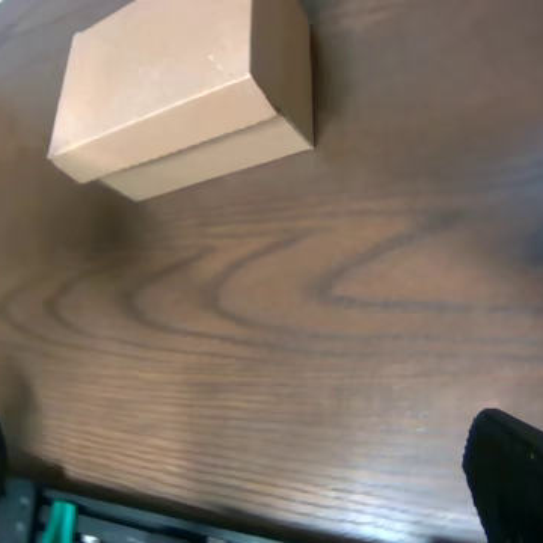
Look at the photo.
wrist-cam gripper alignment to the box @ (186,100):
32 mm left and 38 mm up
depth reading for the box:
332 mm
